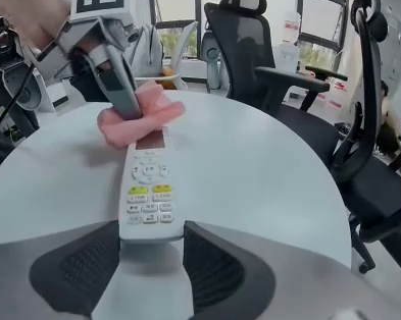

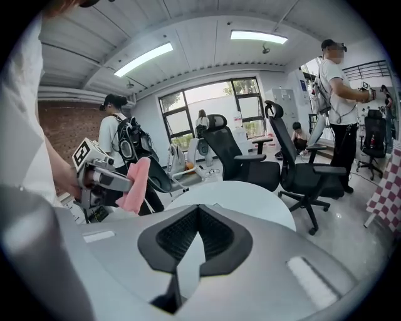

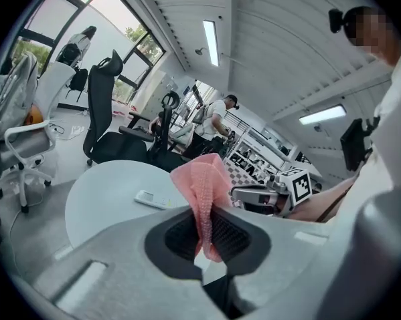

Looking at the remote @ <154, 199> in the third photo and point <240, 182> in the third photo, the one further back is point <240, 182> in the third photo.
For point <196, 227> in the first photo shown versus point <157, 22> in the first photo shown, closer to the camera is point <196, 227> in the first photo shown.
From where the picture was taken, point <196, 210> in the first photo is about 5.6 inches away.
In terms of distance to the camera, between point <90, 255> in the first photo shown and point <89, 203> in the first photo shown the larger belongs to point <89, 203> in the first photo shown.
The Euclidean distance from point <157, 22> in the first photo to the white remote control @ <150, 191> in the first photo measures 151.4 inches.
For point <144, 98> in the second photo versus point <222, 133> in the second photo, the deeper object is point <144, 98> in the second photo.
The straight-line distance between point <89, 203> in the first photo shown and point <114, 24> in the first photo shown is 7.6 inches.
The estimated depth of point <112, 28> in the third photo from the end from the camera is 4.4 inches.
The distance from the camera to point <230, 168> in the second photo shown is 39.6 inches.
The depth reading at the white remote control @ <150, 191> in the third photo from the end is 4.9 inches.
